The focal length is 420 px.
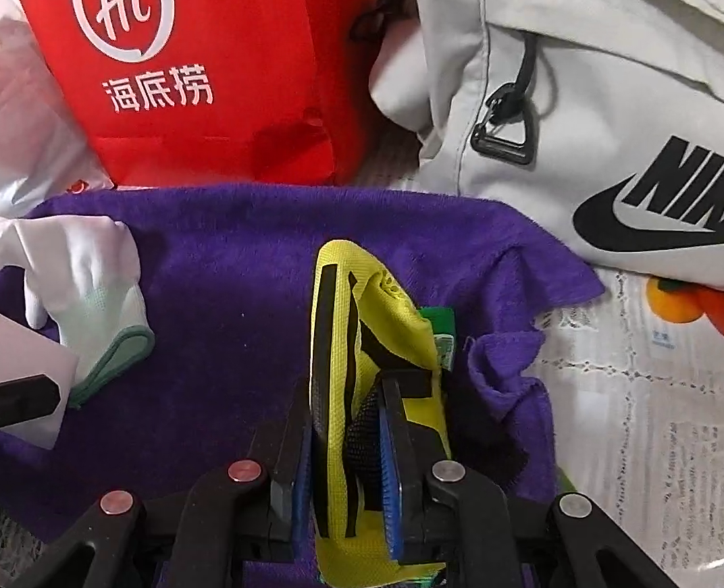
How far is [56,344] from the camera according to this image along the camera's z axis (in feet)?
0.551

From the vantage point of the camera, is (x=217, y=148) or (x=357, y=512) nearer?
(x=357, y=512)

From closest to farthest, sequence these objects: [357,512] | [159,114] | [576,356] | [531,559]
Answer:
[531,559] → [357,512] → [576,356] → [159,114]

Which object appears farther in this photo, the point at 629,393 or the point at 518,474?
the point at 629,393

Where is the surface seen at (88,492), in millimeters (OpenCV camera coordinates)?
(-138, 103, 161)

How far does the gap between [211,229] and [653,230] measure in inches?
10.05

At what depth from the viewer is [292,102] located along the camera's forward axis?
20.8cm

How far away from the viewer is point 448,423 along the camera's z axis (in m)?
0.152

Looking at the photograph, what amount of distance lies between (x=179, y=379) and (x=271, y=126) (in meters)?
0.150

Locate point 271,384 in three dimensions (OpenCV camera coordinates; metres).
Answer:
(-0.043, 0.044, 0.193)

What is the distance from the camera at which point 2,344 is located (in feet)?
0.495

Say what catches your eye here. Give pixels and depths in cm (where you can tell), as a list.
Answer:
- pale lilac sheet (1, 360): 14.5 cm
- red paper bag (203, 15): 16.9 cm
- grey Nike bag (642, 110): 14.2 cm
- tablecloth (710, 434)
- purple towel (257, 272): 23.3 cm
- green cuff (115, 359): 19.2 cm

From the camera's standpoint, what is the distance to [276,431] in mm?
94

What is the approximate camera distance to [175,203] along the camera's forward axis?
23.8 centimetres

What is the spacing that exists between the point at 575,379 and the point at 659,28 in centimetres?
17.5

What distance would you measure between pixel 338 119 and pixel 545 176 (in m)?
0.122

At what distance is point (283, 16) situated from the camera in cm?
16.7

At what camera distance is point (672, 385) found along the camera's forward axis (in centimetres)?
17.4
